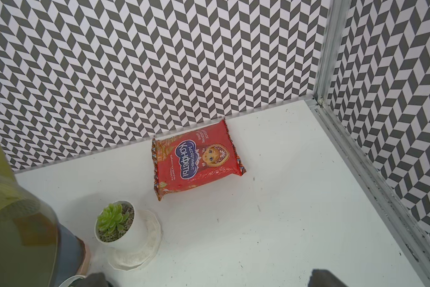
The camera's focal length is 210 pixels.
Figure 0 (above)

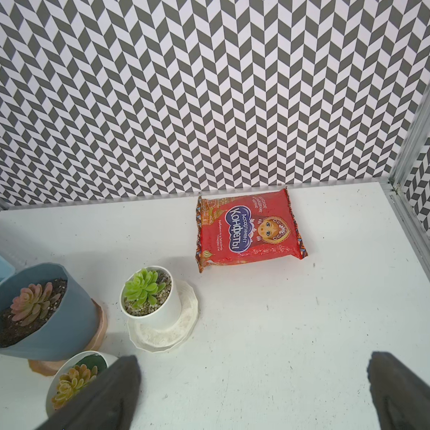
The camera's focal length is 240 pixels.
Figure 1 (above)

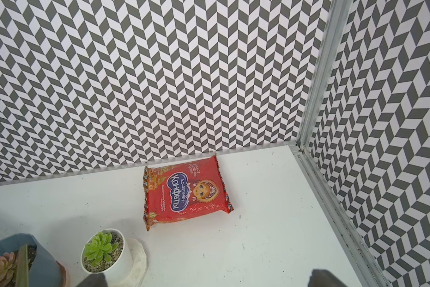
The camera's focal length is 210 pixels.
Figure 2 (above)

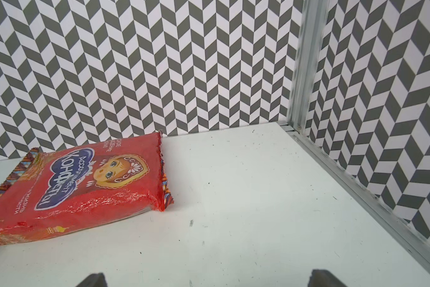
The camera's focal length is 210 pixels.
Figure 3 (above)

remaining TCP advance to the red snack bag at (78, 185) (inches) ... 6
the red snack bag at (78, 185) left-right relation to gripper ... left
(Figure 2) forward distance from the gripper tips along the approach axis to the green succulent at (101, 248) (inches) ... 10
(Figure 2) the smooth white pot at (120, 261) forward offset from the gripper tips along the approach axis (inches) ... 9
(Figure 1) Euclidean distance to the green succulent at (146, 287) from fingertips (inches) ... 14
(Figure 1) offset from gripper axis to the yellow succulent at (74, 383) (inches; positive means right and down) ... [-9, 11]
